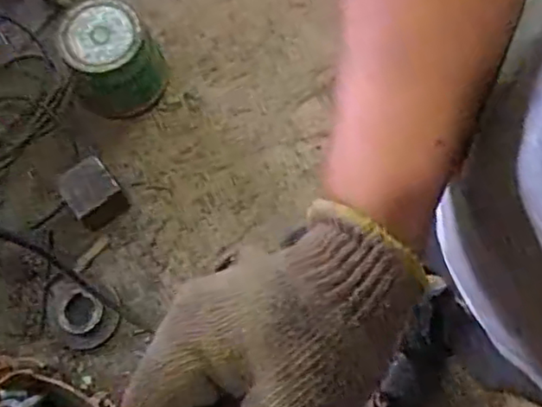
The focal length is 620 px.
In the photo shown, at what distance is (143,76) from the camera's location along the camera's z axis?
1348mm

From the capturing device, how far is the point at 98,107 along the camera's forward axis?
4.358 ft

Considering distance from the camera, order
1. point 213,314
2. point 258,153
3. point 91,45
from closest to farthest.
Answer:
point 213,314
point 91,45
point 258,153

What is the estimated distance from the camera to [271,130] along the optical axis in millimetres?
1327

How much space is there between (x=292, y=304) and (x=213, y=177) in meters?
1.074

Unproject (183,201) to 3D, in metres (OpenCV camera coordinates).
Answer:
(-0.181, -0.004, 1.282)

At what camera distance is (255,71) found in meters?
1.395

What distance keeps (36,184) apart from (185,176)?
30.6 centimetres

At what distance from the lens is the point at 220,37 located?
4.590 ft

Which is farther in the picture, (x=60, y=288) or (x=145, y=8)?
(x=145, y=8)

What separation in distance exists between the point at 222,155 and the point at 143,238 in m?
0.240

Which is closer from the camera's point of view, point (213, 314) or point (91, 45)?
point (213, 314)

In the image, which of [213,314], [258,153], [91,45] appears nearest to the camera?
[213,314]

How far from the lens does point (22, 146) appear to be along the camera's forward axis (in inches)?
51.56

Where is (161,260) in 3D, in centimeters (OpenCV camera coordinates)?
(-22.3, 11.6, 125.7)

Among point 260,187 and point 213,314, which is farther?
point 260,187

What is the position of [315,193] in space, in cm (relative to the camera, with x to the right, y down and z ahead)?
(9.6, -2.0, 131.9)

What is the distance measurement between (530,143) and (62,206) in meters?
1.137

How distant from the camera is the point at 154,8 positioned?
140.6 cm

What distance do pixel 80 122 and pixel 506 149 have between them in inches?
44.77

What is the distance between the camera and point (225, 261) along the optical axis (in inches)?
48.58

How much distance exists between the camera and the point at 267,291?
0.781 feet

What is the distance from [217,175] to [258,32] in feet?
1.196
